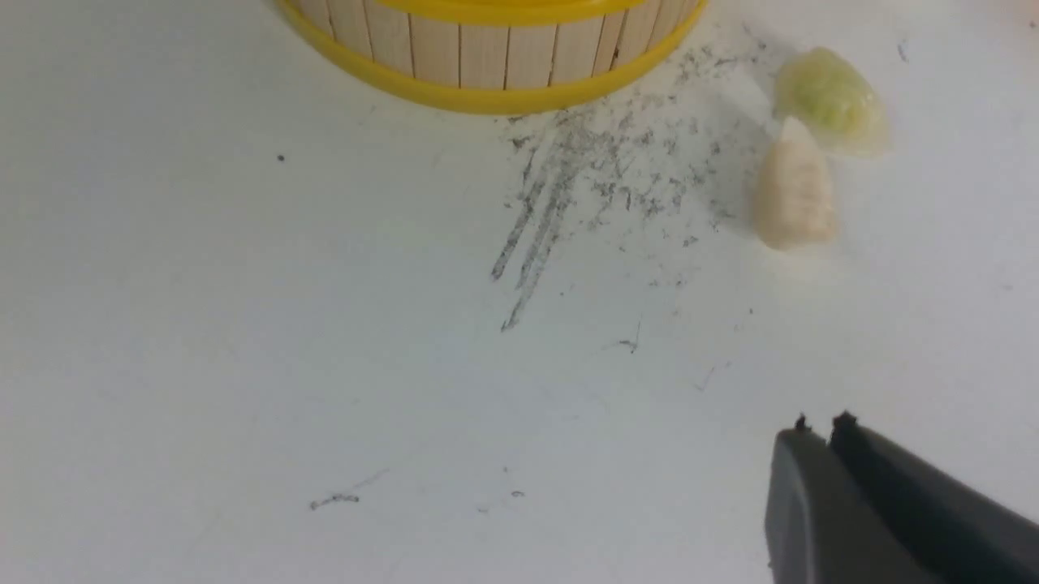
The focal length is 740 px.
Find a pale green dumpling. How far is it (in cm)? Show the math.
Pixel: (824, 94)
Edge pixels: (782, 68), (887, 140)
Apparent span = sqrt((887 - 782)^2 + (140 - 68)^2) = 127 px
Real span: about 5.8 cm
Depth = focal length * real span / apparent span = 740 * 5.8 / 127 = 33.8 cm
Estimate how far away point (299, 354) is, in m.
0.285
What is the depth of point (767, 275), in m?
0.309
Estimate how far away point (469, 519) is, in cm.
26.6
